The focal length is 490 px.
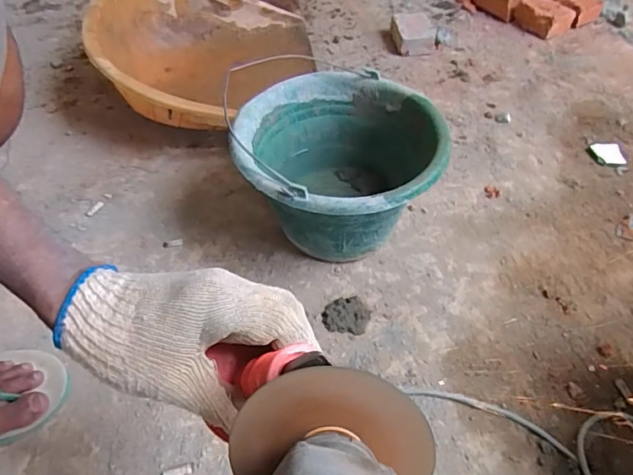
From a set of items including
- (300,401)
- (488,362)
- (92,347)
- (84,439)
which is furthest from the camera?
(488,362)

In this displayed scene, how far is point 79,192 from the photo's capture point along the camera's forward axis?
740mm

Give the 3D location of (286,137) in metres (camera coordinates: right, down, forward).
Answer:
(-0.042, -0.143, 0.697)

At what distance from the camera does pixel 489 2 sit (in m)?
1.060

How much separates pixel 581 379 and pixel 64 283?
1.869ft

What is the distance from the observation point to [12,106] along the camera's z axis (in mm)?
380

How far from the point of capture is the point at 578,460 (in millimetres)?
515

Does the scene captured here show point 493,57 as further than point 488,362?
Yes

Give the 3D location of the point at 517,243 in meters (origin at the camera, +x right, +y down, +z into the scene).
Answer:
(0.291, 0.009, 0.712)

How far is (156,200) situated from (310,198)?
1.052 ft

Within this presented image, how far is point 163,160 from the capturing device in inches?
31.32

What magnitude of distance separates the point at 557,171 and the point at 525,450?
18.15 inches

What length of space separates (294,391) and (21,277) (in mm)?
179

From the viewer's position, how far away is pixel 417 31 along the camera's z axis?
965 mm

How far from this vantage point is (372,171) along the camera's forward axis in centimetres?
71.5

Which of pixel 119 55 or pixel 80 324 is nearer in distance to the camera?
pixel 80 324

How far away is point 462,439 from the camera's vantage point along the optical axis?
53.8 cm

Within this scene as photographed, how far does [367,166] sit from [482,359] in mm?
307

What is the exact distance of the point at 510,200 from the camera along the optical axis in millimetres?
758

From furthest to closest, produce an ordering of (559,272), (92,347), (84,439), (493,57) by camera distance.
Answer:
(493,57) → (559,272) → (84,439) → (92,347)

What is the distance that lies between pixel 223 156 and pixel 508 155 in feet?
1.551

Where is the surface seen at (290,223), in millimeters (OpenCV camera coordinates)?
(-35, -19, 645)

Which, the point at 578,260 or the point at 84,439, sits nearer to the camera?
the point at 84,439
